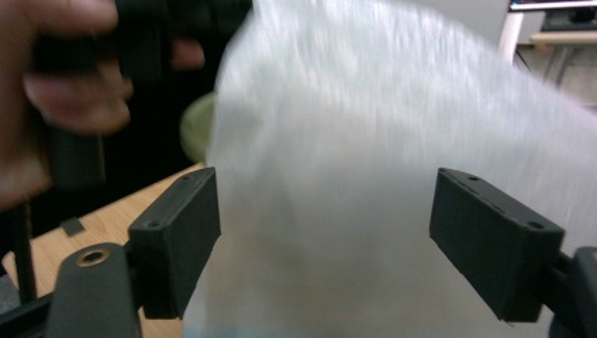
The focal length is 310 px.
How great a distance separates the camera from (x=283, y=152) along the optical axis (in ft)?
0.470

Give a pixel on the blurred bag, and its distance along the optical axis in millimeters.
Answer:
[352, 127], 143 millimeters

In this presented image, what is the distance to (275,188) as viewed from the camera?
0.478 feet

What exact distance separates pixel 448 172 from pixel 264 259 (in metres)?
0.097

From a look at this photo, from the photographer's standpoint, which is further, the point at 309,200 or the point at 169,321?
the point at 169,321

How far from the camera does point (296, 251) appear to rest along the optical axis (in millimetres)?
153

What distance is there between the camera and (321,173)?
144mm

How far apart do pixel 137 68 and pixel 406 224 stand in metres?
0.156

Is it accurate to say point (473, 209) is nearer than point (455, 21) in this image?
Yes

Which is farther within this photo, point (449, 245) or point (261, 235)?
point (261, 235)

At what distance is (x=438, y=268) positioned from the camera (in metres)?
0.153

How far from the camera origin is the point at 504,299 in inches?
2.76

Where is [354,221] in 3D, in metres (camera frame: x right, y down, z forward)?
(0.028, 0.026, 0.150)

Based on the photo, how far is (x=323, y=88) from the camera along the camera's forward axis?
0.145 meters

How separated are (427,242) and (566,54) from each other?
6.053ft

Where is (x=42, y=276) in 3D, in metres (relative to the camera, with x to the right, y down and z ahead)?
(-0.295, 0.124, 0.351)

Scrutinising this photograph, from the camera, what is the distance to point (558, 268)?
0.217 feet

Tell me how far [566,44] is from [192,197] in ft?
5.154
